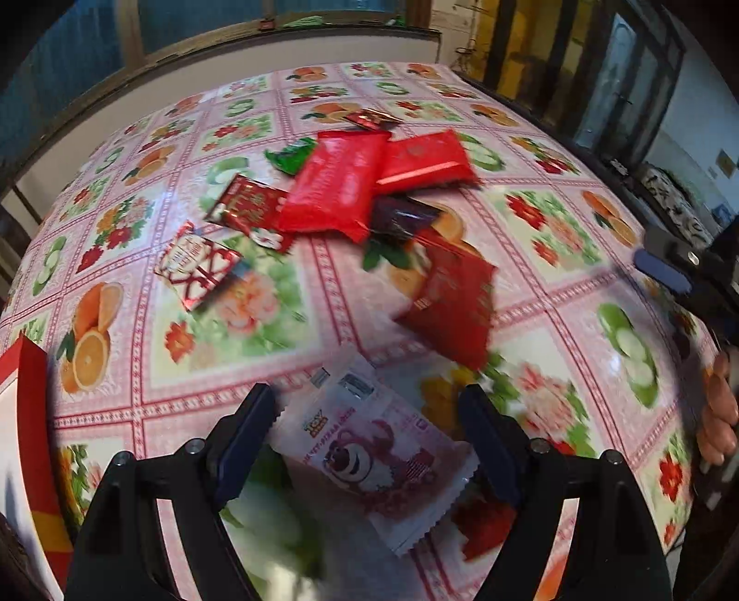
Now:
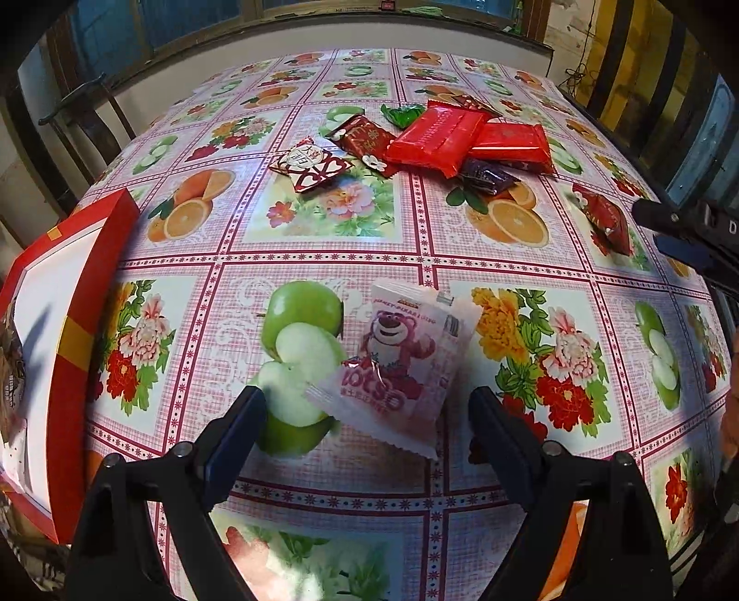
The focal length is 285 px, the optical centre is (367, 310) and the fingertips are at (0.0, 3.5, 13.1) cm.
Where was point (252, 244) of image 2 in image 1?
[163, 390]
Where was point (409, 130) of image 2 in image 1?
[300, 182]
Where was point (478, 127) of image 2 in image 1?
[379, 154]
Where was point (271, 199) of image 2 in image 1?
[164, 320]
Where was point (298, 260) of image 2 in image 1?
[214, 403]
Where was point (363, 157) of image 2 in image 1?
[251, 235]
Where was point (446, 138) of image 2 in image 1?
[344, 183]
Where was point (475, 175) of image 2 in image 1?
[389, 227]
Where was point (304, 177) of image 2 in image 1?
[190, 285]
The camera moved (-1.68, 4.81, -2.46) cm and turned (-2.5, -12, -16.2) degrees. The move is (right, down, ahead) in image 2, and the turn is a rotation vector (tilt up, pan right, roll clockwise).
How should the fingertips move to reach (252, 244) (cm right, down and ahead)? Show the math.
Match in image 1: (163, 390)
Lens distortion: too large to triangulate
Estimated depth ≈ 16.1 cm
Right of the camera ≈ -7.0 cm
Down from the camera ≈ -4.0 cm
Offset = (right, down, depth) - fingertips = (-7.0, -4.0, 16.1) - (0.0, 3.5, 13.1) = (-7.0, -7.5, 3.0) cm
Would the fingertips close on that exact spot? no
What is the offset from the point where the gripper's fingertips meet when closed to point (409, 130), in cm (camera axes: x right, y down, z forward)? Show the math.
Match in image 1: (300, 182)
Lens distortion: too large to triangulate
Estimated depth ≈ 18.6 cm
Right of the camera ≈ 3.2 cm
Down from the camera ≈ -13.9 cm
Offset = (right, down, depth) - fingertips = (3.2, -13.9, 18.6) - (0.0, 3.5, 13.1) = (3.2, -17.4, 5.5) cm
Would the fingertips close on that exact spot? no
